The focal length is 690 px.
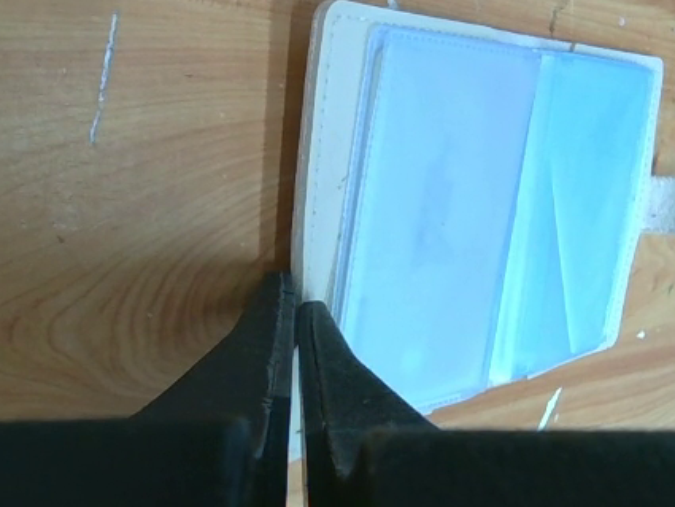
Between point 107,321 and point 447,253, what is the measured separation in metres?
0.090

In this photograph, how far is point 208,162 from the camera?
13.3cm

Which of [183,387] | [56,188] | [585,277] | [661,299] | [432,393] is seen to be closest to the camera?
[183,387]

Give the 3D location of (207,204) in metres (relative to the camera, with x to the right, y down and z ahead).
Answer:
(-0.026, -0.010, 0.135)

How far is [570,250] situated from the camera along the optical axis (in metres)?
0.220

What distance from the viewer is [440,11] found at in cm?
16.5

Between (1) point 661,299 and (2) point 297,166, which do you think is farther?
(1) point 661,299

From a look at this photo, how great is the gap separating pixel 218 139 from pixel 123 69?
24 millimetres

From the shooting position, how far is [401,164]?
0.529 ft

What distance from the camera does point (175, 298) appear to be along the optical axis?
0.443ft

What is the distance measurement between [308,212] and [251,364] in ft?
0.168

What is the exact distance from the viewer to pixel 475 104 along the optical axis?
0.571 ft

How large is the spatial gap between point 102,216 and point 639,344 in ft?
0.784

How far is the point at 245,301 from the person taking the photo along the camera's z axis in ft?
0.482

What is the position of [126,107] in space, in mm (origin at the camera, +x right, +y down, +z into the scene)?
(-37, -26, 119)

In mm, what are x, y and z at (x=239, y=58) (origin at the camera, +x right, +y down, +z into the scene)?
(-19, -38, 131)

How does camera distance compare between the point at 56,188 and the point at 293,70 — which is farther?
the point at 293,70

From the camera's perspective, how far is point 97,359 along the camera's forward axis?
0.127 meters

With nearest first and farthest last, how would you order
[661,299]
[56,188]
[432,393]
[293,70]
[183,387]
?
[183,387] < [56,188] < [293,70] < [432,393] < [661,299]

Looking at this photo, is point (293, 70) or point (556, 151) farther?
point (556, 151)

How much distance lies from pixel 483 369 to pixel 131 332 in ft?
0.369

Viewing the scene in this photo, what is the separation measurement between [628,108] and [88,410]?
18.7cm

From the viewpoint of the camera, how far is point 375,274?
0.165 m
